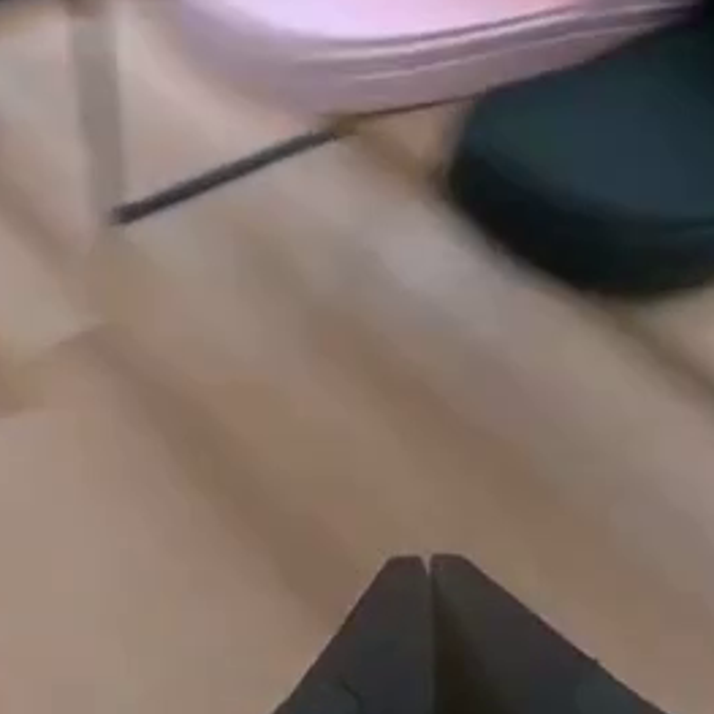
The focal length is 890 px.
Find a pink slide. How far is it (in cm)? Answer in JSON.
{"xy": [359, 25], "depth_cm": 27.1}
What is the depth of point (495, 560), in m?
0.36
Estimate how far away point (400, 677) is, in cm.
7.3
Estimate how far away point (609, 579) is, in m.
0.36
